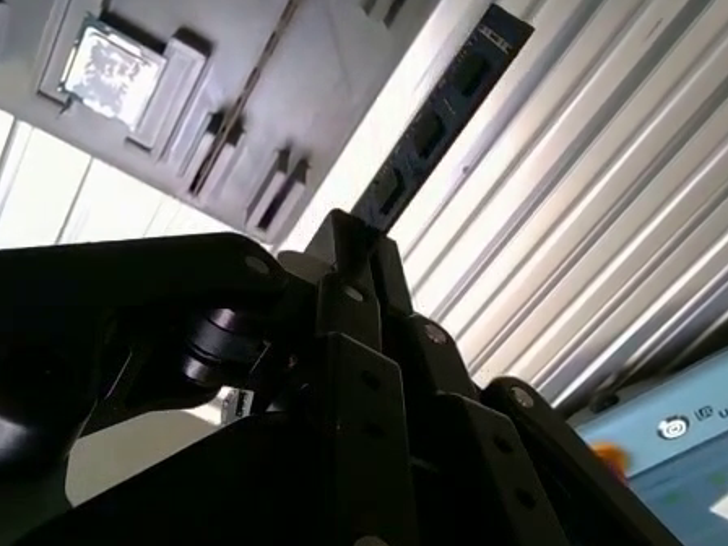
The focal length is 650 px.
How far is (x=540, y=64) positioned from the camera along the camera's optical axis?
0.298 metres

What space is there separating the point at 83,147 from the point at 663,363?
344 mm

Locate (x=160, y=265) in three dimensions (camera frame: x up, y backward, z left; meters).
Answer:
(0.001, -0.094, 0.030)

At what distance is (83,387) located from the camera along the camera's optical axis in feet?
0.234

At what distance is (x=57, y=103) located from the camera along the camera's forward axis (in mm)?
279

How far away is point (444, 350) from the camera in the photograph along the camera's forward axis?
0.398 feet

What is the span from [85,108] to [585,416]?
315 millimetres

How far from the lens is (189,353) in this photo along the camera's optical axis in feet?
0.332

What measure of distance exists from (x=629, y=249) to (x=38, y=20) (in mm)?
309

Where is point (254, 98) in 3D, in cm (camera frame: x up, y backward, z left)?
(8.0, -29.3, 5.1)

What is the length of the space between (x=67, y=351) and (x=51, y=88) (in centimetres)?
24.6

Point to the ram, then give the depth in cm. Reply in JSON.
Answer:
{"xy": [442, 117], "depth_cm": 14.3}

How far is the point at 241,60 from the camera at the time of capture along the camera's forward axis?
284mm

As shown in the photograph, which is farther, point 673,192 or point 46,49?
point 673,192

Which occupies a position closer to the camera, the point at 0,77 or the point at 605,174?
the point at 0,77

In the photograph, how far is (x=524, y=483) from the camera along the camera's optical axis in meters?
0.086

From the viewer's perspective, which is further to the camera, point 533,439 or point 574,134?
point 574,134

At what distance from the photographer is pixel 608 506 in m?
0.098
